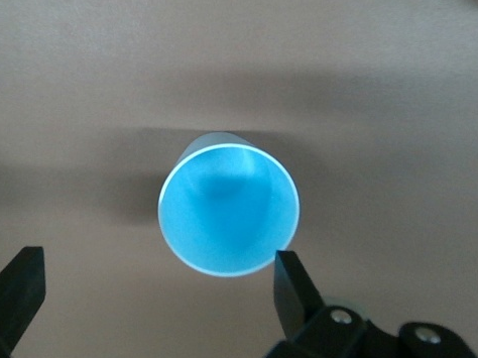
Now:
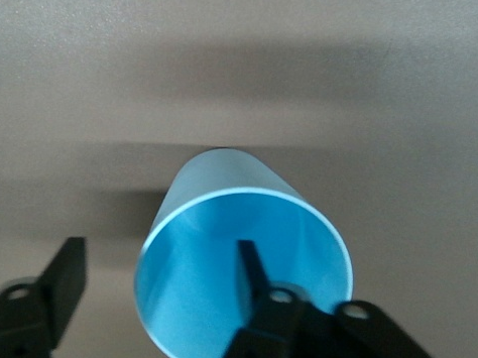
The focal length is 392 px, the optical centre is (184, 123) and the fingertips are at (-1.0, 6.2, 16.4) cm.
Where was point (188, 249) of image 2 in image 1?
[189, 201]
